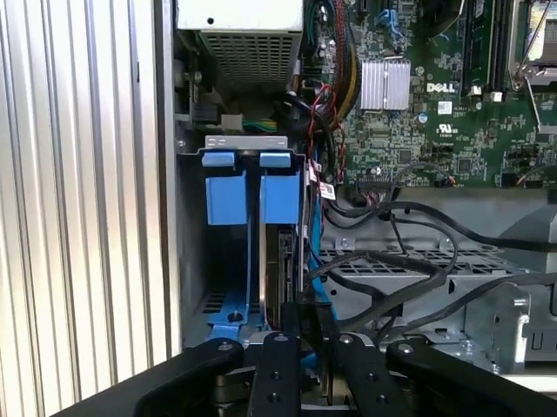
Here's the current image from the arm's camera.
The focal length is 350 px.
Give the depth of the spot at (336, 236) relative to the camera.
[A] 68.8cm
[B] 34.2cm
[C] 48.5cm
[D] 97.5cm
=> [B]
Give the depth of the spot at (205, 33) relative to the camera.
[A] 17.1cm
[B] 10.6cm
=> [A]
Give the depth of the spot at (400, 58) relative to the camera.
[A] 30.8cm
[B] 14.5cm
=> [A]
Give the depth of the spot at (130, 135) relative to the camera.
[A] 33.6cm
[B] 60.6cm
[C] 109.2cm
=> [A]
Give the depth of the spot at (414, 210) relative to the camera.
[A] 16.5cm
[B] 3.8cm
[C] 7.9cm
[D] 34.2cm
=> [D]
Give the depth of the spot at (285, 253) relative to the camera.
[A] 124.9cm
[B] 36.4cm
[C] 19.7cm
[D] 67.4cm
=> [C]
